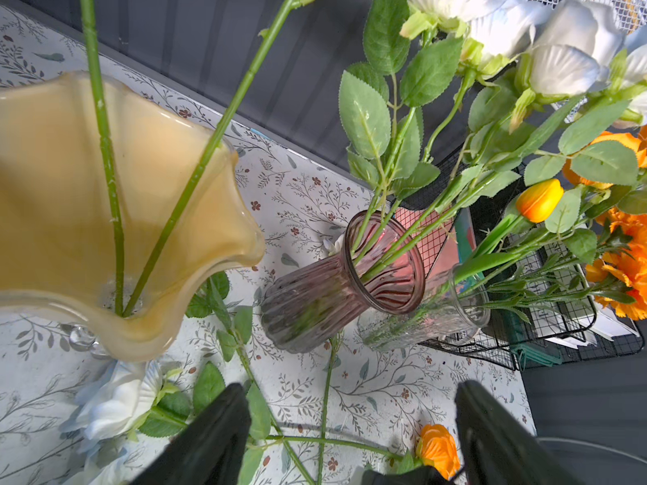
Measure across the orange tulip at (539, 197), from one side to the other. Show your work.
Actual size ~ 3.2 cm
Opposite edges: (529, 187), (552, 210)
Size in pixels = sqrt((552 - 529)**2 + (210 - 187)**2) = 33 px
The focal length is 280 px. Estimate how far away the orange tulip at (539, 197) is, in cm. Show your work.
Distance from the camera = focal length * actual size / size in pixels = 280 * 3.2 / 33 = 27.2 cm
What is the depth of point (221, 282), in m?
0.36
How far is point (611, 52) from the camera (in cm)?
19.5
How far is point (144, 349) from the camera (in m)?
0.12
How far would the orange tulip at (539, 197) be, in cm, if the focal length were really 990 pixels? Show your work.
Distance from the camera = focal length * actual size / size in pixels = 990 * 3.2 / 33 = 96.0 cm
